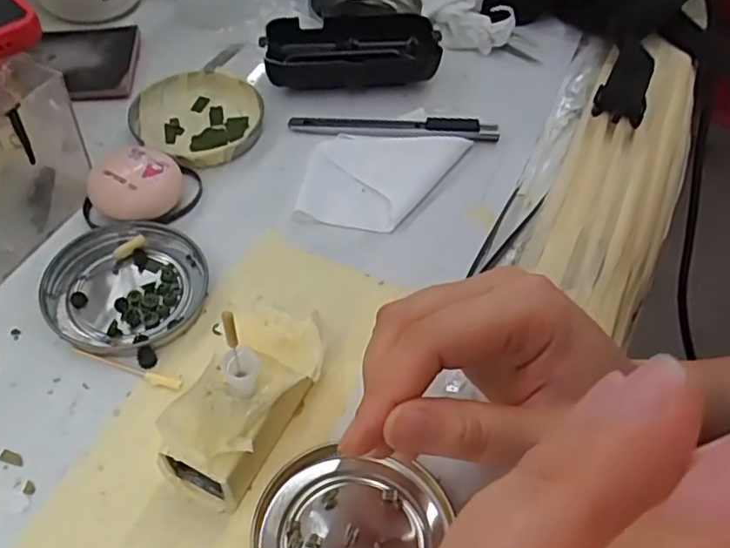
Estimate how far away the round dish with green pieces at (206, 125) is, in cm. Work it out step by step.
Edges: (132, 121), (262, 121)
Actual size ≈ 7.9 cm
Size in pixels = 262 - 132 = 130 px
Focal length ≈ 630 px
Depth = focal length × actual size / size in pixels = 630 × 7.9 / 130 = 38.3 cm
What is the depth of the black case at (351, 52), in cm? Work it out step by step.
Edges: (264, 57), (442, 51)
Actual size ≈ 11.6 cm
Size in pixels = √((442 - 264)² + (57 - 51)²) = 178 px
Depth = focal length × actual size / size in pixels = 630 × 11.6 / 178 = 41.1 cm
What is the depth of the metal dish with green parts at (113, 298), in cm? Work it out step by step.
Edges: (38, 287), (209, 287)
Actual size ≈ 8.5 cm
Size in pixels = 209 - 38 = 171 px
Depth = focal length × actual size / size in pixels = 630 × 8.5 / 171 = 31.3 cm
